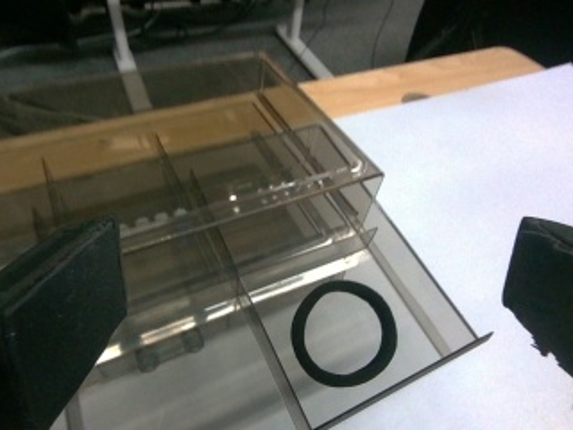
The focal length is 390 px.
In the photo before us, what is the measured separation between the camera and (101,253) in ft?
0.249

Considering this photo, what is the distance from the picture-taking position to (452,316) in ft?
0.521

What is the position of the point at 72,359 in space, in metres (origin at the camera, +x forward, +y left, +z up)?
(0.068, 0.038, -0.026)

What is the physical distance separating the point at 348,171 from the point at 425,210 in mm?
162

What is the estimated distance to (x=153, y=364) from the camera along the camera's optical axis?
0.718ft

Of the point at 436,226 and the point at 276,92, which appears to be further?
the point at 436,226

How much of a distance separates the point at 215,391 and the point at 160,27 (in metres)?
1.925

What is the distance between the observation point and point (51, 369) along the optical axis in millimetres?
62

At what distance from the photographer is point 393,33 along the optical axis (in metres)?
1.982

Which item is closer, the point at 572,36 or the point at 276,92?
the point at 276,92

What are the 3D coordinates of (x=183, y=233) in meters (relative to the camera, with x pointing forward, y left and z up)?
(0.155, 0.041, -0.008)

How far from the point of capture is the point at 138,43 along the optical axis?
1674 mm

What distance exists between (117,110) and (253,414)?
0.643 feet

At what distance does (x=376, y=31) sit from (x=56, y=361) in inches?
86.30

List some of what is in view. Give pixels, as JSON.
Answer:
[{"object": "black ring", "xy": [342, 332]}]

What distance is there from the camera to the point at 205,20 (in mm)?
1878

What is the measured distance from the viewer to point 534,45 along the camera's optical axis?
1.116m

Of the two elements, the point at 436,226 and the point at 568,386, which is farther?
the point at 436,226
